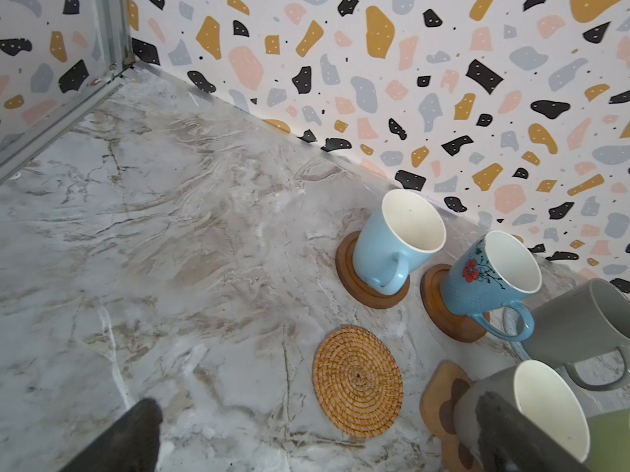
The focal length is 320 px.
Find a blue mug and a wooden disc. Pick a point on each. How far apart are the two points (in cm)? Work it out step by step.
Blue mug: at (496, 275), depth ~ 36.3 cm
Wooden disc: at (358, 288), depth ~ 40.8 cm
Offset across the image ~ 15.1 cm
Depth offset = 40.8 - 36.3 = 4.5 cm
Total distance = sqrt(offset across the image**2 + depth offset**2) = sqrt(15.1**2 + 4.5**2) = 15.8 cm
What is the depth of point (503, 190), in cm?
57.2
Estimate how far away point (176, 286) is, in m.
0.34
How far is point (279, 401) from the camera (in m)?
0.31
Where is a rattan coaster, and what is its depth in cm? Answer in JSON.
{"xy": [356, 370], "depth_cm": 35.3}
